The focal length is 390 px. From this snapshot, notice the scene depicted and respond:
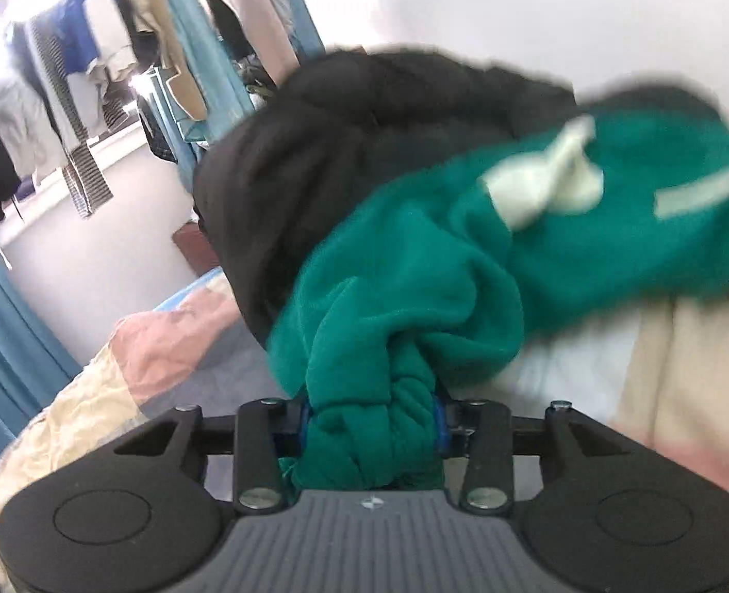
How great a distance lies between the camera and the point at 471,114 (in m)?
0.433

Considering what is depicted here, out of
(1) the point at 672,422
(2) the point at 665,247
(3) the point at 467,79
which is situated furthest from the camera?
(3) the point at 467,79

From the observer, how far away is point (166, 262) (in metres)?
1.757

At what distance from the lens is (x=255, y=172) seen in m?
0.266

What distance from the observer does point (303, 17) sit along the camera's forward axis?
3.811 ft

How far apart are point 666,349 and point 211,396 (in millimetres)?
361

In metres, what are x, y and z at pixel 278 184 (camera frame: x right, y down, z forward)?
(-0.062, -0.080, 0.265)

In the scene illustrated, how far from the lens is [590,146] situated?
292 mm

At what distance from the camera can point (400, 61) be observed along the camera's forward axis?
396 millimetres

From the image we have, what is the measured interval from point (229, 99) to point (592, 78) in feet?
4.553

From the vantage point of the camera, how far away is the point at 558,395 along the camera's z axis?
207 mm

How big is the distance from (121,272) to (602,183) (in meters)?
1.904

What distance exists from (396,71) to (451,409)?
0.388 metres

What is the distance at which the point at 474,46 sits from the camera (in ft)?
4.671

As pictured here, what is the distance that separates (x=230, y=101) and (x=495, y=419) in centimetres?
126.5

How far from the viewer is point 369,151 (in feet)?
0.923

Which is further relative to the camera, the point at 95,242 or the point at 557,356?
the point at 95,242

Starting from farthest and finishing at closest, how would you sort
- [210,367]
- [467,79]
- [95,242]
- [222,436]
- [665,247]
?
1. [95,242]
2. [467,79]
3. [210,367]
4. [665,247]
5. [222,436]

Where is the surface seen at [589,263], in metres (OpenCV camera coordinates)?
(0.143, -0.021, 0.217)

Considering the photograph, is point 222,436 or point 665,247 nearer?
point 222,436

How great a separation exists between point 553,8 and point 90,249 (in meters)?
2.251

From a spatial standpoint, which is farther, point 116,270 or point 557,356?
point 116,270

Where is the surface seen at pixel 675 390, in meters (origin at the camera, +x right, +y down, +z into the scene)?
(0.175, 0.054, 0.160)
